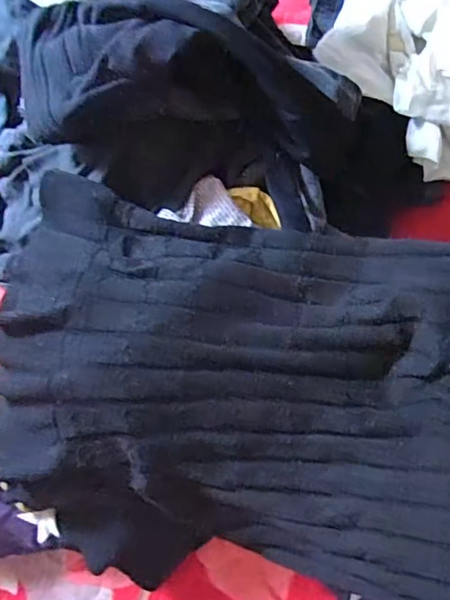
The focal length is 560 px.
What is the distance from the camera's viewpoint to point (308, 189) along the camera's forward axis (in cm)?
58.7

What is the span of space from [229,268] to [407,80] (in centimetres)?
32.8

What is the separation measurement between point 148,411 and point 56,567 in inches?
11.27

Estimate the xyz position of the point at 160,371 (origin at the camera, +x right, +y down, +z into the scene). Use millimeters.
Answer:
(-57, 64, 523)

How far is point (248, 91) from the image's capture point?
53.9 cm

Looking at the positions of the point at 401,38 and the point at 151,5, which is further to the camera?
the point at 401,38

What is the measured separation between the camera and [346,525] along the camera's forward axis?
48.8 centimetres

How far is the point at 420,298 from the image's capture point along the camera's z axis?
482 mm

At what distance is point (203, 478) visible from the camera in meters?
0.529

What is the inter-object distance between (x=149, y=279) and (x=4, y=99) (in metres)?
0.356

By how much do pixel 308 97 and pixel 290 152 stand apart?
0.192 feet

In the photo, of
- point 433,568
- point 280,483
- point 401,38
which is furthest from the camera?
point 401,38

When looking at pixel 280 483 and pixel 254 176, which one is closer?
pixel 280 483

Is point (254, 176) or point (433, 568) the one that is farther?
point (254, 176)

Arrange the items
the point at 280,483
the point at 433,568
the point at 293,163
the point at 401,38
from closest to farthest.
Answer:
the point at 433,568 → the point at 280,483 → the point at 293,163 → the point at 401,38

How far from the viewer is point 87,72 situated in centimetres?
53.5

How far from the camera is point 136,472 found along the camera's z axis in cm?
53.4

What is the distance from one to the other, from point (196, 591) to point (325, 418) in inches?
11.32

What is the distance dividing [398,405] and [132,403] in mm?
241

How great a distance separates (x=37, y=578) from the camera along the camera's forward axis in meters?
0.687

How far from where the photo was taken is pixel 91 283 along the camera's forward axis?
1.822 feet

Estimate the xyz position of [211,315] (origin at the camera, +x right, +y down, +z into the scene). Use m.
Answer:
(-0.011, 0.014, 0.533)

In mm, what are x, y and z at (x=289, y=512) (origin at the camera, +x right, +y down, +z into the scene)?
(59, 191, 515)
